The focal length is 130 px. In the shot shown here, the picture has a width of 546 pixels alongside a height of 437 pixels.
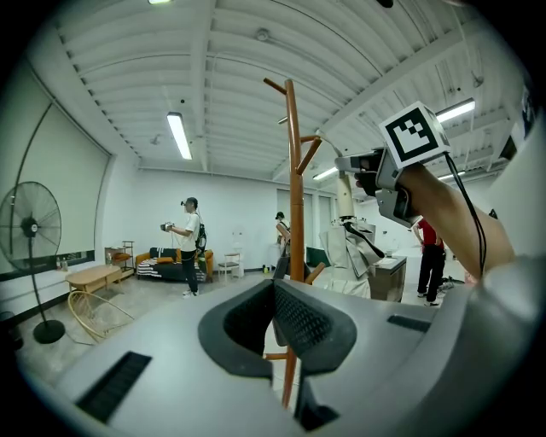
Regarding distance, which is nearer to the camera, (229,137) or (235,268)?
(229,137)

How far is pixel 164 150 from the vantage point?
307.7cm

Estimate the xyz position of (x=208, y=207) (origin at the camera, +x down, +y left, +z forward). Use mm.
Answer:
(-379, 2488, 4611)

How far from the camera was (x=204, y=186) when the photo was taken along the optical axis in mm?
4602

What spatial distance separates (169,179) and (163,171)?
0.43 m

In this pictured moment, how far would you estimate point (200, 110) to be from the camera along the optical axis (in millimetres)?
1914

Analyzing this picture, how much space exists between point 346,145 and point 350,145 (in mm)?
119

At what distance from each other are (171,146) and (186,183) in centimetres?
162.4

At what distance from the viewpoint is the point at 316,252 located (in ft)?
18.52

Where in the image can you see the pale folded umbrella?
[351,253]

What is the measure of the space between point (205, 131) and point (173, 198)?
2886 millimetres

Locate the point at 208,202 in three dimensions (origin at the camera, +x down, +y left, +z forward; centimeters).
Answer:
(-57.8, 249.8, 462.1)

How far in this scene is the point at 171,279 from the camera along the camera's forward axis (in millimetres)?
3495

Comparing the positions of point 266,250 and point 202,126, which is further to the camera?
point 266,250

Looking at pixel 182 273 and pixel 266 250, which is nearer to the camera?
pixel 182 273

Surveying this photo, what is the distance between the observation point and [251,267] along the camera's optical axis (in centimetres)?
501.7

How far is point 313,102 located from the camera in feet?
6.77

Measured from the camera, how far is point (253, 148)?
3.73 metres
